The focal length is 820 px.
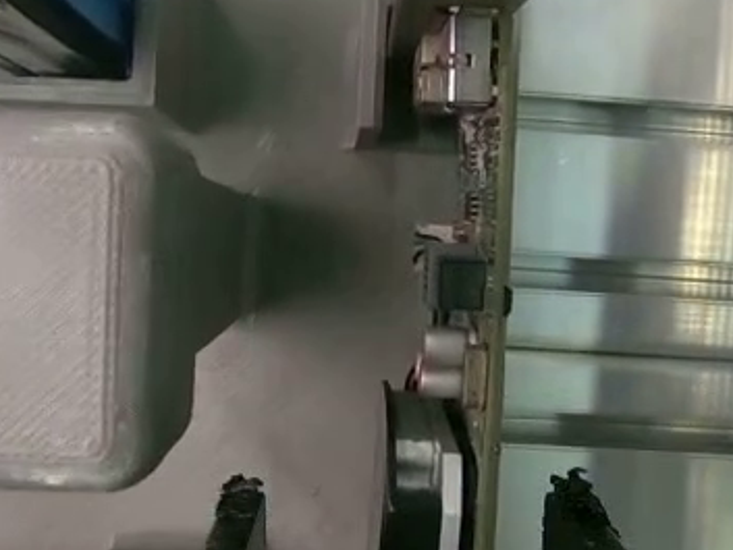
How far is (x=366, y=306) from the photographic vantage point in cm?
20.1

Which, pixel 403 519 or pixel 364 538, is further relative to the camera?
pixel 364 538

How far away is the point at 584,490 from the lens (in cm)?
14.5

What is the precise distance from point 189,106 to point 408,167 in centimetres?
5.4

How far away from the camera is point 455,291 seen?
0.426 feet

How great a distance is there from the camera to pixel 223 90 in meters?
0.197

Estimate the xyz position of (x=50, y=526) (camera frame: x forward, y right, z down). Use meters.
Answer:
(0.201, -0.077, 0.062)

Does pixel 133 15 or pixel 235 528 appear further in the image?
pixel 133 15

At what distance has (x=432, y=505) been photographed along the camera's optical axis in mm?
127

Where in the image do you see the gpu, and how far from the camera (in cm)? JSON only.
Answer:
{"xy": [466, 297], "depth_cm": 12.9}

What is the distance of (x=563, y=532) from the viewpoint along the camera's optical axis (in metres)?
0.135

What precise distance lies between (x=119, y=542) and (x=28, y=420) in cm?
15.8

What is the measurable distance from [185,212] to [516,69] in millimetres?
69

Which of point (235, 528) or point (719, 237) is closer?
point (235, 528)

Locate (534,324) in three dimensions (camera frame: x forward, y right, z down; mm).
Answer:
(208, 43, 13)

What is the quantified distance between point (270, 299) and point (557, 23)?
9.9 cm

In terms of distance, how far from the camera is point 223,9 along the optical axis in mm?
197

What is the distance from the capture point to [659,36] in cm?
20.4
